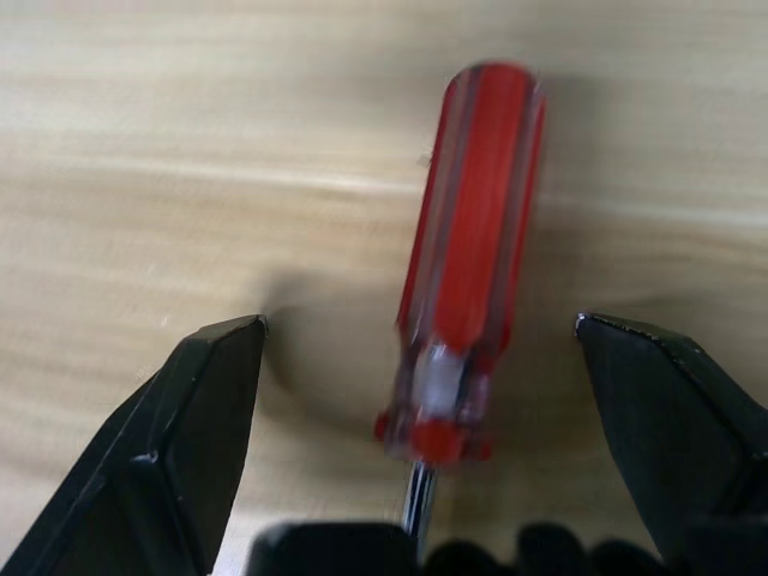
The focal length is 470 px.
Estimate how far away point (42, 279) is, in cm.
12.0
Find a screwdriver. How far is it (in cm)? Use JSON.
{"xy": [454, 317], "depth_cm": 8.6}
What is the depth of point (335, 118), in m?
0.123
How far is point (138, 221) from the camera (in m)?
0.121
